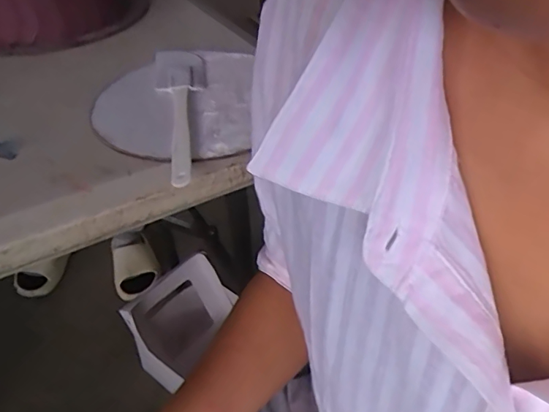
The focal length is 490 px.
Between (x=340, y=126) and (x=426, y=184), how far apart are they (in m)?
0.040

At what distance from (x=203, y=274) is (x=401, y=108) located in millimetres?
986

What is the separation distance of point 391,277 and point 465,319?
0.029 m

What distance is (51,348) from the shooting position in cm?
116.1

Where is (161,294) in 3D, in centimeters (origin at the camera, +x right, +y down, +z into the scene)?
(-24.0, 18.7, 103.3)

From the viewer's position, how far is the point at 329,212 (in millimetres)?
219

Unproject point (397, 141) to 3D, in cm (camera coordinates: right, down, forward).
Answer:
(4.4, -2.3, 17.6)

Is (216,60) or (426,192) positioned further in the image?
(216,60)

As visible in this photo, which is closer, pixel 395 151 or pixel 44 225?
pixel 395 151

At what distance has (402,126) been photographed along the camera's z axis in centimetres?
17.4

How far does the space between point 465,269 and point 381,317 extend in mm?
47

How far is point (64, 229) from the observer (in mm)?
334

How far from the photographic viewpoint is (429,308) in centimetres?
17.5

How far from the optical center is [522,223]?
16.9 cm

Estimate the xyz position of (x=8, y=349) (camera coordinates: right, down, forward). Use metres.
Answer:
(-0.581, 0.314, 1.065)

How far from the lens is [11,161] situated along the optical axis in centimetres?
38.7

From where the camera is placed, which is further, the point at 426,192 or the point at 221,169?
the point at 221,169

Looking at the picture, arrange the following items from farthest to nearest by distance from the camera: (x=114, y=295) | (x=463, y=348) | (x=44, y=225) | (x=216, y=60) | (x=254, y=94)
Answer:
1. (x=114, y=295)
2. (x=216, y=60)
3. (x=44, y=225)
4. (x=254, y=94)
5. (x=463, y=348)

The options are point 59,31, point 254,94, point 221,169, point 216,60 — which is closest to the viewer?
point 254,94

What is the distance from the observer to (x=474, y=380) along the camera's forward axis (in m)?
0.166

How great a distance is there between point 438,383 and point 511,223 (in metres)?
0.073

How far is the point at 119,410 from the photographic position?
3.479 feet

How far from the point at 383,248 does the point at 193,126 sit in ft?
0.858
